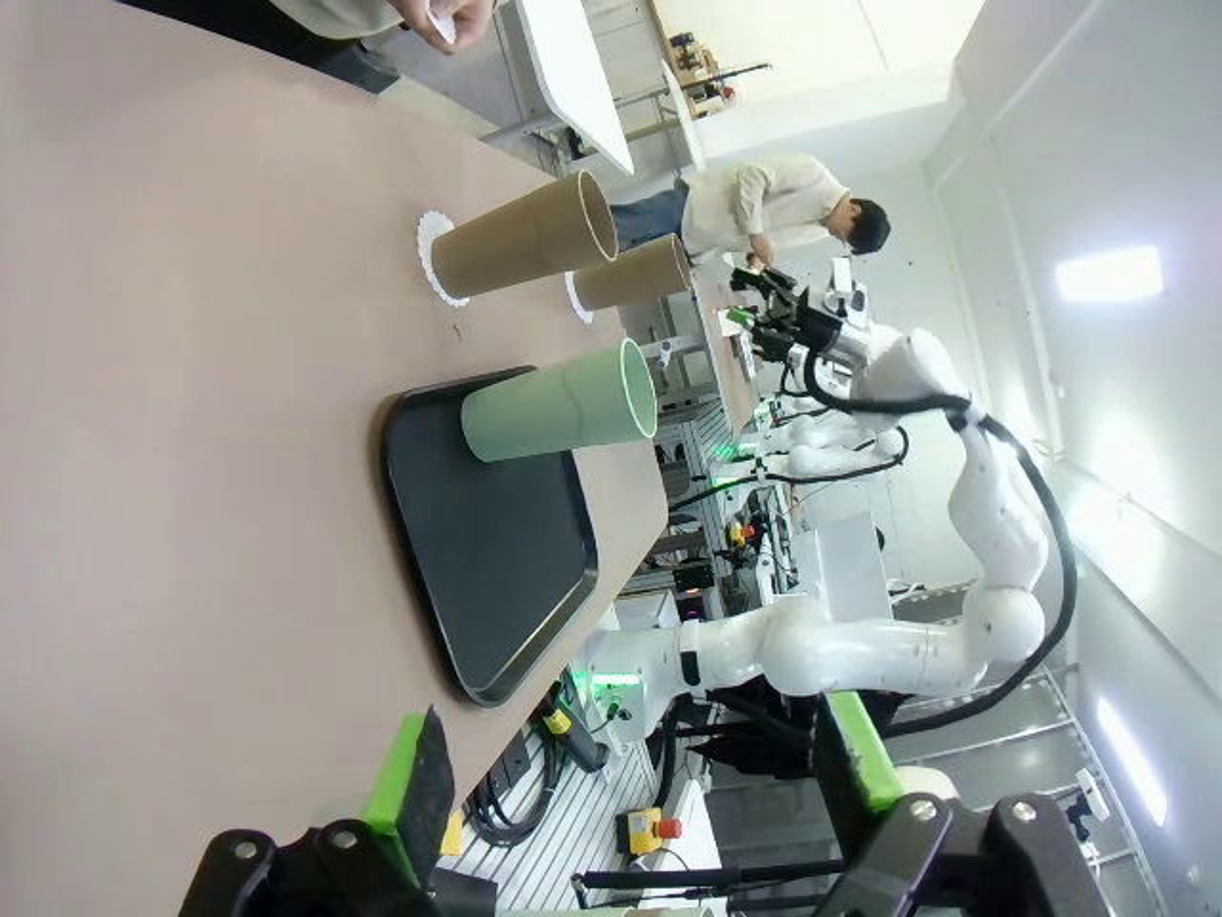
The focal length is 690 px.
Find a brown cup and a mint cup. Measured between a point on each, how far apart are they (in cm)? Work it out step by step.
Brown cup: pixel (554, 230), depth ~ 55.8 cm
Mint cup: pixel (592, 400), depth ~ 54.9 cm
Gap in the image plane ~ 14.9 cm
Depth gap = 55.8 - 54.9 = 0.9 cm
Distance = sqrt(gap in the image plane**2 + depth gap**2) = sqrt(14.9**2 + 0.9**2) = 14.9 cm
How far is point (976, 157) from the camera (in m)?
3.727
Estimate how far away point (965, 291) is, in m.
4.669
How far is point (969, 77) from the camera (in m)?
3.416
